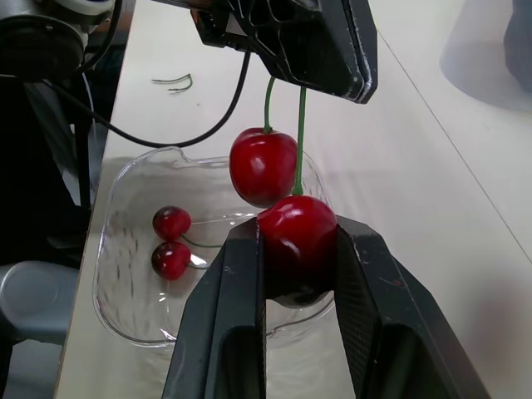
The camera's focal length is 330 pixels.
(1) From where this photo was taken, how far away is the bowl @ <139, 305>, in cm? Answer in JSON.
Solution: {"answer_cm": 26}
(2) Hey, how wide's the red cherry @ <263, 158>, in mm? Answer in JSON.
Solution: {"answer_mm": 24}
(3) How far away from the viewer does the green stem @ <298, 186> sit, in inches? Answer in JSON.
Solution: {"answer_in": 4}
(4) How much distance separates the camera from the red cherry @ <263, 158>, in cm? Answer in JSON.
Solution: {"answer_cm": 11}
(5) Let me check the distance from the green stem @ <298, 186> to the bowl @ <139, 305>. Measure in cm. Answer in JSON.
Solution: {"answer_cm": 21}
